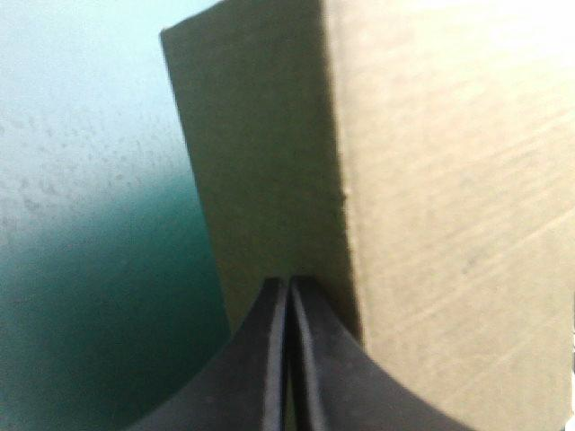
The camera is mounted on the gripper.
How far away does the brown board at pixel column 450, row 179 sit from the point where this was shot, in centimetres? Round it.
12 cm
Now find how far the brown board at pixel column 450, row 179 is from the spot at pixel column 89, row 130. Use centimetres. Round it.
26 cm
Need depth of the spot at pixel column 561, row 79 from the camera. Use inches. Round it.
5 in
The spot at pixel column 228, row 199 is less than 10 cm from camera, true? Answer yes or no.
No
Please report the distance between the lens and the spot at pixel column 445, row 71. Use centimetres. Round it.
11 cm
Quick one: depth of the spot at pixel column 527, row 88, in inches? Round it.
5 in
